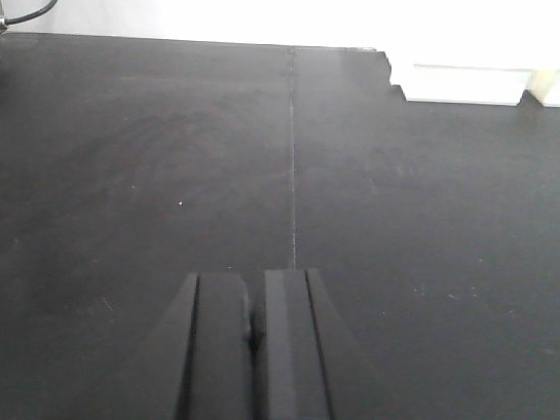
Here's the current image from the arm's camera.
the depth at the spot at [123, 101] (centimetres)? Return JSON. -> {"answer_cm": 56.0}
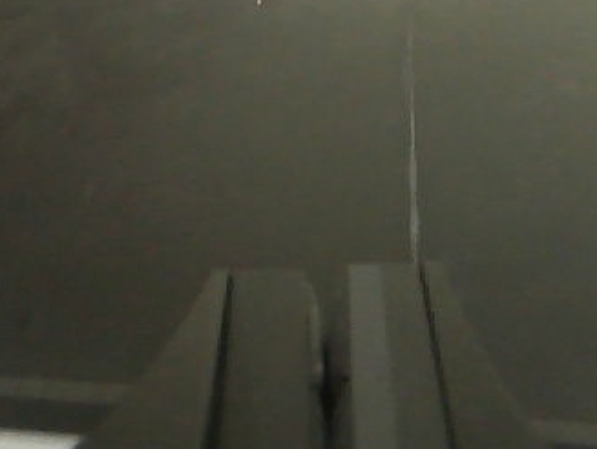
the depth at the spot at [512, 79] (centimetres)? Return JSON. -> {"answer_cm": 46.3}
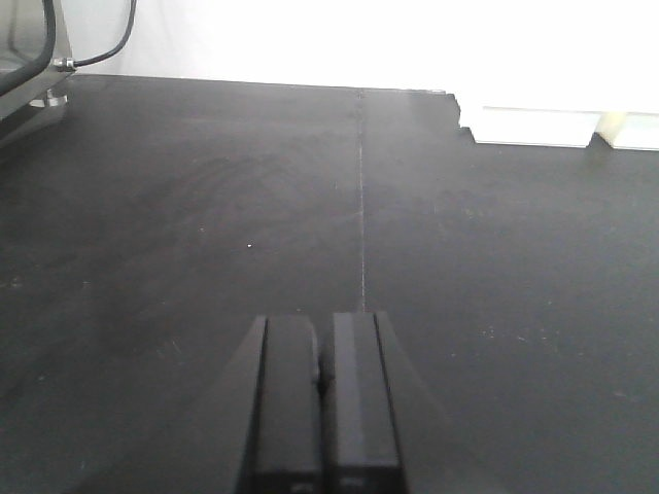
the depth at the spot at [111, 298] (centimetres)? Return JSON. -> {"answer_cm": 35.0}
